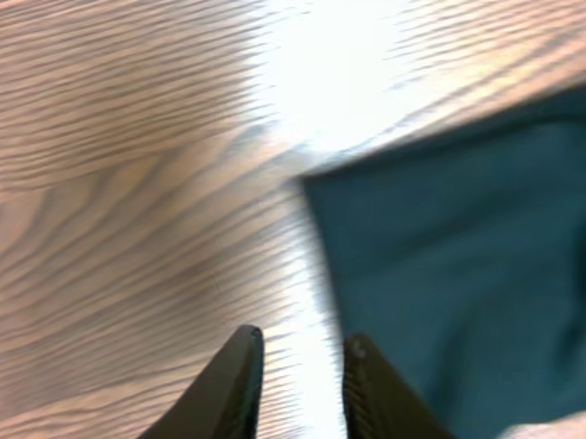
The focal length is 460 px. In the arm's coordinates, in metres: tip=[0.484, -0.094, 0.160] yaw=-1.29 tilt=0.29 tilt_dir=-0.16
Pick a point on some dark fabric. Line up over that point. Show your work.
Dark fabric: at (544, 287)
Spot straight below the gripper: (267, 190)
Error right in the picture ≈ 0.177 m
Error up in the picture ≈ -0.067 m
Picture right, in the arm's axes = (cos(yaw), sin(yaw)) = (cos(-1.29), sin(-1.29)) = (0.277, -0.961)
Picture up, in the arm's axes = (-sin(yaw), cos(yaw)) = (0.961, 0.277)
Move = error right * picture right + error up * picture up = 0.177 * (0.277, -0.961) + (-0.067) * (0.961, 0.277) = (-0.015, -0.189) m
Goal = tip + move = (0.484, -0.094) + (-0.015, -0.189) = (0.469, -0.283) m
Length of the move = sqrt((-0.015)^2 + (-0.189)^2) = 0.190 m
Lined up to begin with (within 0.02 m)? 0.190 >= 0.02, so no
